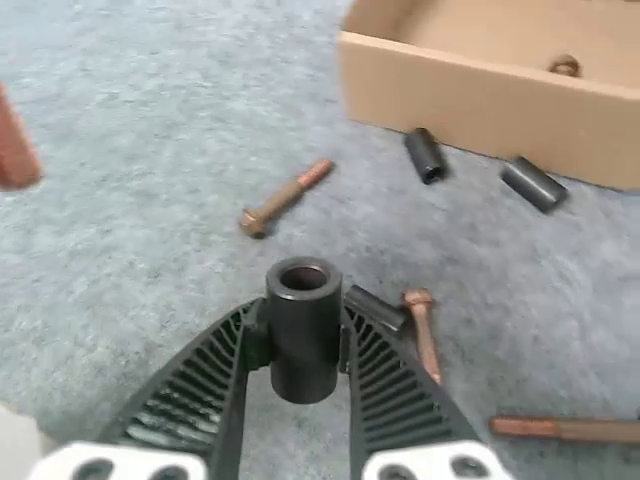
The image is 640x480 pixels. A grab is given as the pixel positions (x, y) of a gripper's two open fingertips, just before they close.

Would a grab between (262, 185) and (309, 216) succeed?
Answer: Yes

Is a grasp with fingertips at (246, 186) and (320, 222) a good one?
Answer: Yes

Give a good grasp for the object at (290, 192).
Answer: [[272, 186], [308, 210]]

